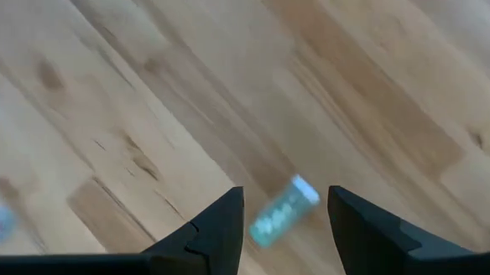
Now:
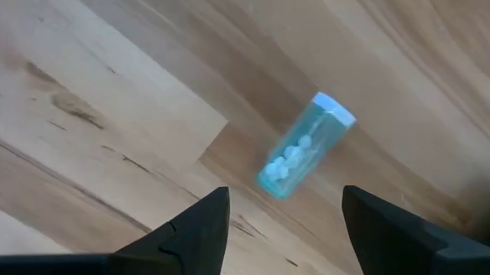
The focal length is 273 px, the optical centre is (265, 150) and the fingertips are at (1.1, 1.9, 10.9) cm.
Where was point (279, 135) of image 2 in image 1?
[269, 200]
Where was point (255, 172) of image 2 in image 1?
[248, 224]
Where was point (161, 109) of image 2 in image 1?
[195, 172]
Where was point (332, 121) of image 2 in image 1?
[305, 197]
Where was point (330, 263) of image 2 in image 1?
out of view
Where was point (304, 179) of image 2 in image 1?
[283, 236]
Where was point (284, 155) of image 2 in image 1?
[271, 216]
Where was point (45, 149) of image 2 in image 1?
[120, 187]
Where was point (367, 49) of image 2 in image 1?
[334, 150]
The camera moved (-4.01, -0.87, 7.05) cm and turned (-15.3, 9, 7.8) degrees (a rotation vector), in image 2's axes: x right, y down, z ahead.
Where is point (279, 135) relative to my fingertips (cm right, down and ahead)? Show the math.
In image 1: (269, 200)
Lens distortion: small
Without the rotation = (269, 200) rotated by (15.3, -9, -7.8) degrees = (228, 129)
Parallax in x = 228 - 279 = -51 px
Pixels from centre = 228 - 265 = -37 px
Depth = (focal length × move right - pixels from centre × move ahead) / parallax = (273 × (-4.01) - (-37) × 7.05) / (-51) = (-1094.73 - (-260.85)) / (-51) = -833.88 / (-51) = 16.4 cm
Right of the camera = (x - centre x) × depth / focal length = (279 - 265) × 16.4 / 273 = 0.8 cm
Down from the camera = (y - centre y) × depth / focal length = (135 - 150) × 16.4 / 273 = -0.9 cm
Offset = (right, down, depth) - fingertips = (0.8, -0.9, 16.4) - (1.1, 1.9, 10.9) = (-0.3, -2.8, 5.5) cm
Between the fingers? no
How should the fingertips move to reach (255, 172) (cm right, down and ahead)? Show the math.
In image 1: (248, 224)
Lens distortion: small
Without the rotation = (248, 224) rotated by (15.3, -9, -7.8) degrees = (211, 155)
Parallax in x = 211 - 255 = -44 px
Pixels from centre = 211 - 265 = -54 px
Depth = (focal length × move right - pixels from centre × move ahead) / parallax = (273 × (-4.01) - (-54) × 7.05) / (-44) = (-1094.73 - (-380.7)) / (-44) = -714.03 / (-44) = 16.2 cm
Right of the camera = (x - centre x) × depth / focal length = (255 - 265) × 16.2 / 273 = -0.6 cm
Down from the camera = (y - centre y) × depth / focal length = (172 - 150) × 16.2 / 273 = 1.3 cm
Offset = (right, down, depth) - fingertips = (-0.6, 1.3, 16.2) - (1.1, 1.9, 10.9) = (-1.7, -0.6, 5.3) cm
Between the fingers? no
